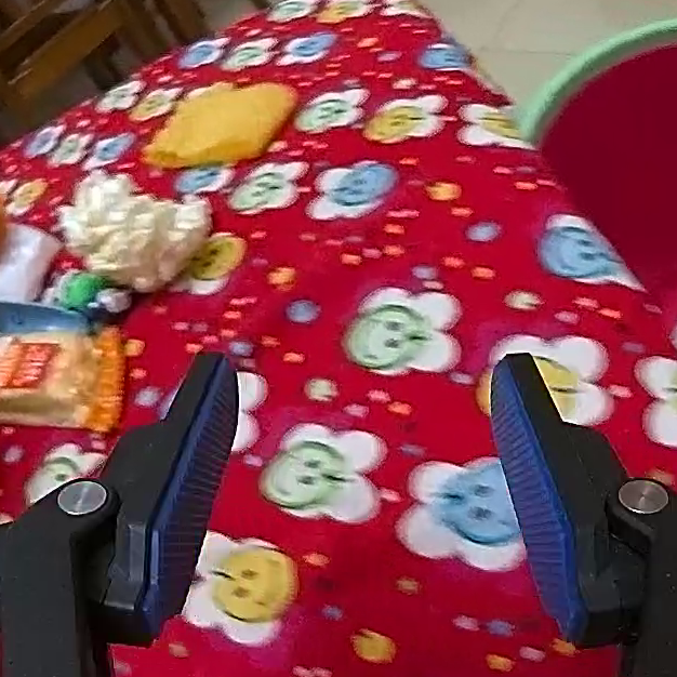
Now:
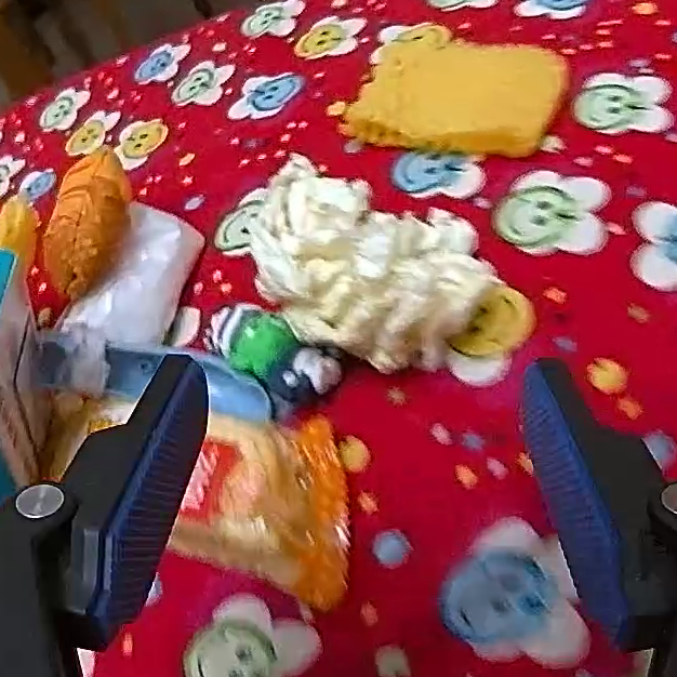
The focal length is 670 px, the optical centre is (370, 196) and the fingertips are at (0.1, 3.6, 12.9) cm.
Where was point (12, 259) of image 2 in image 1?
out of view
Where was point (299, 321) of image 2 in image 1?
[91, 264]
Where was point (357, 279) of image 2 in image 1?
[124, 234]
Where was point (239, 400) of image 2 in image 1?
[66, 324]
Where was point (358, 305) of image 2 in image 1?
[122, 249]
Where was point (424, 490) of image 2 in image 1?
[169, 360]
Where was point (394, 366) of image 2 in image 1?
[150, 287]
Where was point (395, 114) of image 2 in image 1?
[179, 144]
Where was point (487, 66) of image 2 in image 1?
[238, 101]
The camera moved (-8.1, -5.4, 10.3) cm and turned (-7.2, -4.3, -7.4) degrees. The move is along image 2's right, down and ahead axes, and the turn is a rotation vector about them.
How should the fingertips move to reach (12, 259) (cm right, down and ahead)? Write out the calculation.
In image 1: out of view, so can't triangulate
Depth by eye ≈ 16.3 cm
Right of the camera ≈ -9.7 cm
Down from the camera ≈ 1.7 cm
Offset = (right, down, depth) − fingertips = (-9.7, 1.7, 16.3) − (0.1, 3.6, 12.9) = (-9.8, -1.9, 3.4) cm
Between the fingers? no
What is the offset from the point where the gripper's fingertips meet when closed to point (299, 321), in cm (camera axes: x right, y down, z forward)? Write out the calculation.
In image 1: (91, 264)
Lens distortion: significant, but it mostly cancels in the depth
Without the rotation = (91, 264) rotated by (7.2, 4.3, 7.4) degrees = (148, 147)
Disparity in y = 147 − 321 = -174 px
Pixels from centre = 147 − 196 = -49 px
Depth = (focal length × move down − pixels from centre × move ahead) ÷ disparity = (670 × (-5.4) − (-49) × 10.3) ÷ (-174) = (-3618 − (-504.7)) ÷ (-174) = -3113.3 ÷ (-174) = 17.9 cm
Right of the camera = (x − centre x) × depth ÷ focal length = (299 − 370) × 17.9 ÷ 670 = -1.9 cm
Down from the camera = (y − centre y) × depth ÷ focal length = (321 − 196) × 17.9 ÷ 670 = 3.3 cm
Offset = (right, down, depth) − fingertips = (-1.9, 3.3, 17.9) − (0.1, 3.6, 12.9) = (-2.0, -0.3, 5.0) cm
Between the fingers? no
